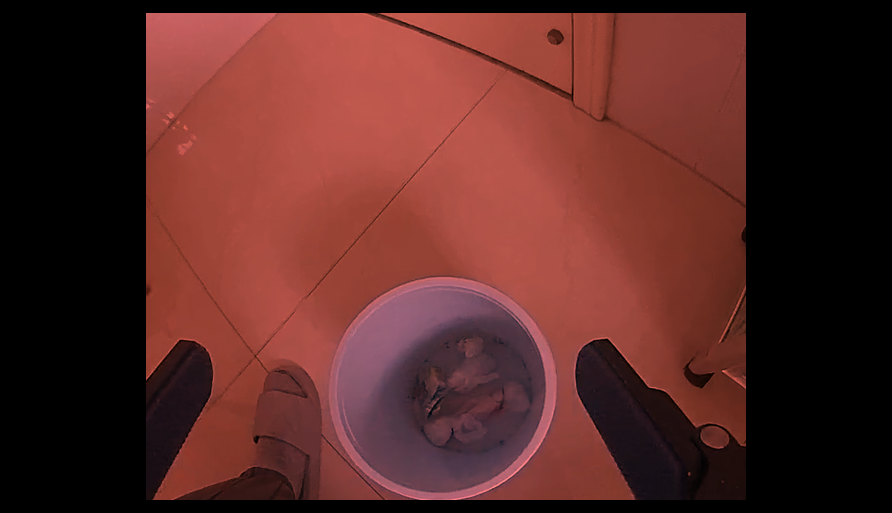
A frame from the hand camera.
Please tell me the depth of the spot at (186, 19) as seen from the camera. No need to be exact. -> roughly 963 mm
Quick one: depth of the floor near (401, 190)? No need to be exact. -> roughly 878 mm
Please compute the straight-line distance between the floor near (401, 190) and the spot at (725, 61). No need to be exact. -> roughly 648 mm
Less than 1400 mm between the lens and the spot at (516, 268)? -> yes
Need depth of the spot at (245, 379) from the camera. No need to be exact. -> roughly 798 mm
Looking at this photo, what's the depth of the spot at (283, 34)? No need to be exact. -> roughly 1143 mm
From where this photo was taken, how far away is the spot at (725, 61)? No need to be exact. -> roughly 492 mm
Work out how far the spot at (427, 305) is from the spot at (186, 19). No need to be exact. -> roughly 1103 mm
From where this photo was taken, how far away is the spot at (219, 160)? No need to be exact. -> roughly 1014 mm
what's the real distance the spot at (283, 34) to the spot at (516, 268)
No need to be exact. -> roughly 989 mm
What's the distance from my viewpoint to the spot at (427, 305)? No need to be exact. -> roughly 556 mm
